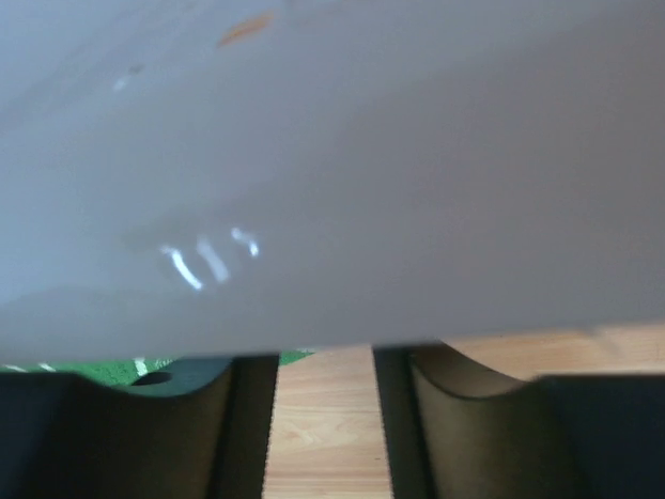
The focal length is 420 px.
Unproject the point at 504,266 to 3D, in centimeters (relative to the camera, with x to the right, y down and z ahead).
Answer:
(5.6, 0.6, 13.4)

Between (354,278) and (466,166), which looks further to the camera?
(354,278)

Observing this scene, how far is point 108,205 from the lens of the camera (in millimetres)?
155

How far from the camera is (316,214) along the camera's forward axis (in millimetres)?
134

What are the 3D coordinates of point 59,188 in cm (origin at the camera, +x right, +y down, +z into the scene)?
(-10.5, -2.3, 15.7)

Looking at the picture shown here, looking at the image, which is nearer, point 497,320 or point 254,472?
point 254,472

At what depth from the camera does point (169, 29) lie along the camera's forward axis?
0.116 m

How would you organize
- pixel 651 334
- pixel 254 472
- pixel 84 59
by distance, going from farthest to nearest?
pixel 651 334 → pixel 84 59 → pixel 254 472

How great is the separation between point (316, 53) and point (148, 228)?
0.091 metres

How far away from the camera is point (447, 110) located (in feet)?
0.361

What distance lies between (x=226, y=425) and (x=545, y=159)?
103 millimetres

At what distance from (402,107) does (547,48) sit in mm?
37

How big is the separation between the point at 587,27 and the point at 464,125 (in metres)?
0.034

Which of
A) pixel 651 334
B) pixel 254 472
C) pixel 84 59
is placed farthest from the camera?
pixel 651 334

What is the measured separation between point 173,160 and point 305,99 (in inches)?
2.02

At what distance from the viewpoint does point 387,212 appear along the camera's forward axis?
128 millimetres

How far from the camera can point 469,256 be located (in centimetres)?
13.3

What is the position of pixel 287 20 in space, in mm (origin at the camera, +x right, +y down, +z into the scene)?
(-12, -60, 107)

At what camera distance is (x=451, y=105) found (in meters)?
0.109

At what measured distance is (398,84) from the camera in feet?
0.358

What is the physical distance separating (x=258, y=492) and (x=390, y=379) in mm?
43

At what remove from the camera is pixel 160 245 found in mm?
157

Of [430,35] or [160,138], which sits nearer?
[430,35]
